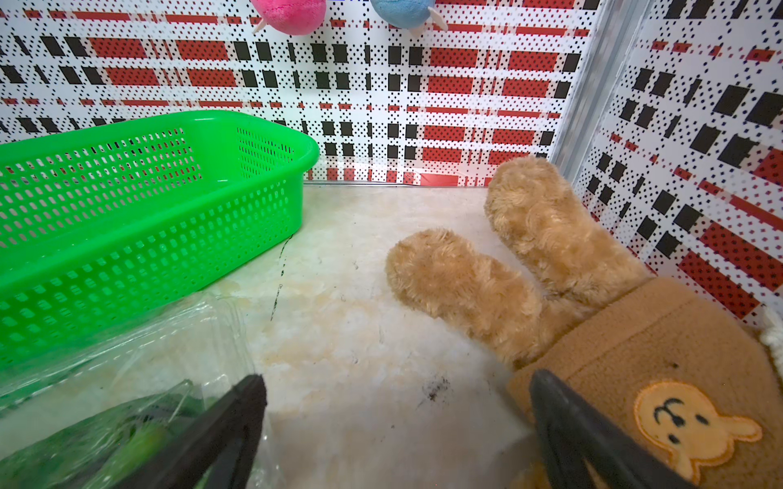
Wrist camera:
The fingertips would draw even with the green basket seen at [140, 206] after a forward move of 285 mm.
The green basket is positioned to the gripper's left.
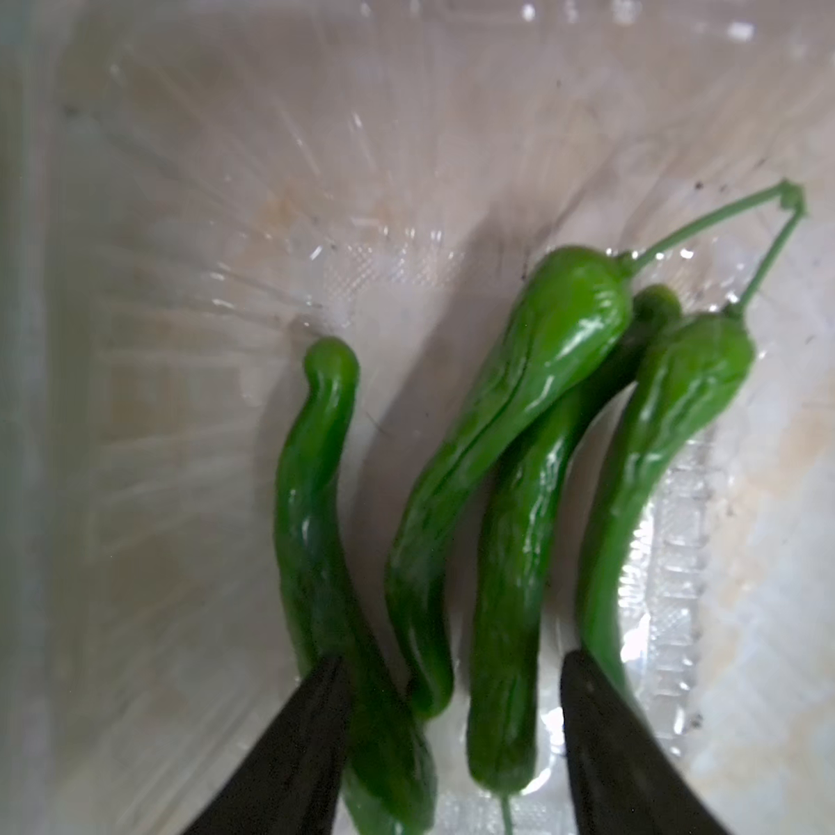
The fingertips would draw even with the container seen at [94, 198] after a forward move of 51 mm.
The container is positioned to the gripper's left.
